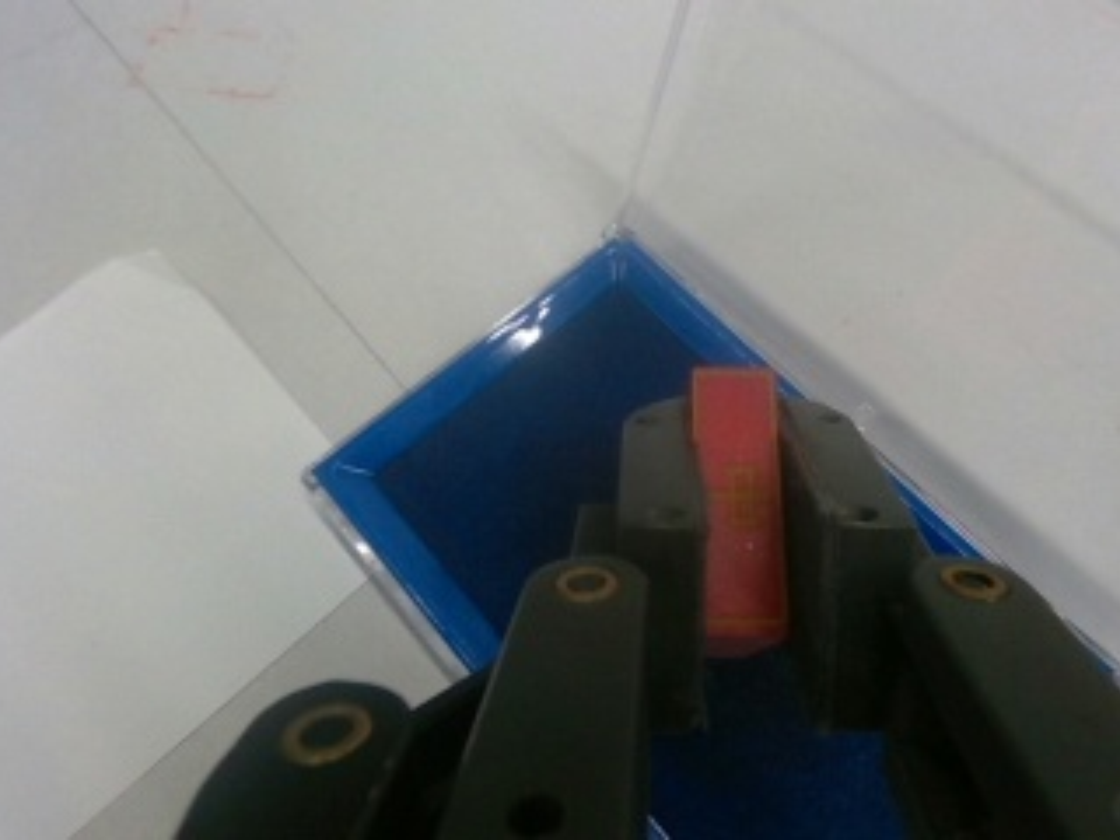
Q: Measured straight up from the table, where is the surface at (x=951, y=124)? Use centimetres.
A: 0.0
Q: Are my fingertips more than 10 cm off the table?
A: Nope.
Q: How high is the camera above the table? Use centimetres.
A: 15.7
